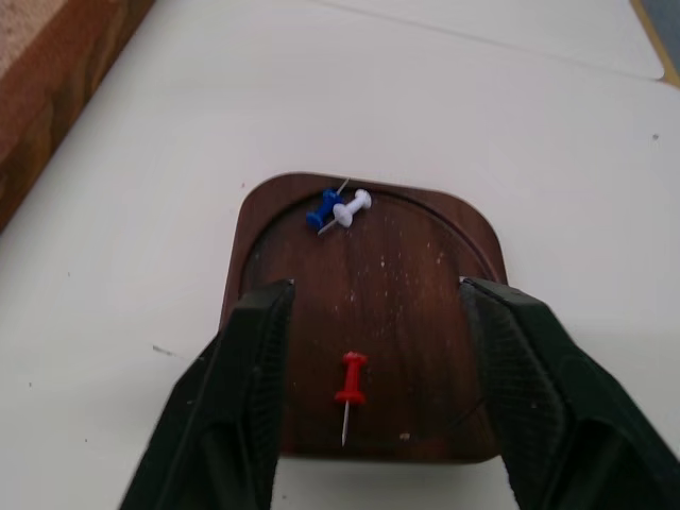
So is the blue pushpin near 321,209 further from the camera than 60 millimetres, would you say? yes
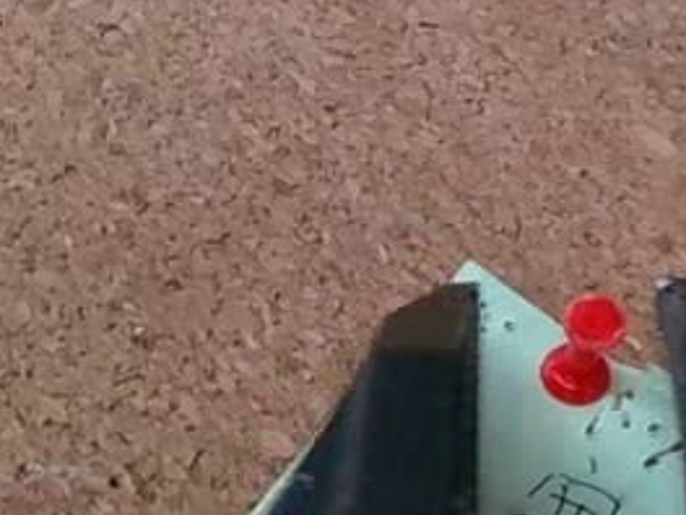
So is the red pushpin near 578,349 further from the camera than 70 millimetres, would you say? yes
